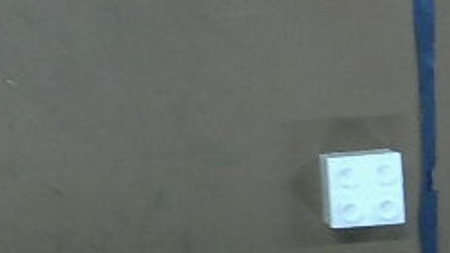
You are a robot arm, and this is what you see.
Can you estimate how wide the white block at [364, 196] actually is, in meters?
0.034 m, roughly.

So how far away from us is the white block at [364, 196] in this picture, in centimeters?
36.7 cm, roughly.

